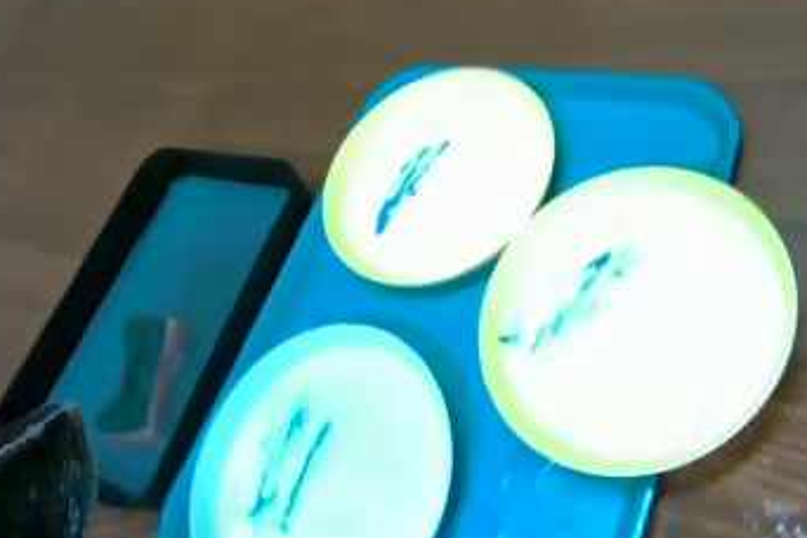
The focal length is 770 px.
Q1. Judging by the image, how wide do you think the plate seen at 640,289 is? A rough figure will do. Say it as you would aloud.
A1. one hundred eighty millimetres

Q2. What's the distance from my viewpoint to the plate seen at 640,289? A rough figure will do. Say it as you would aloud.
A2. four hundred fifty-eight millimetres

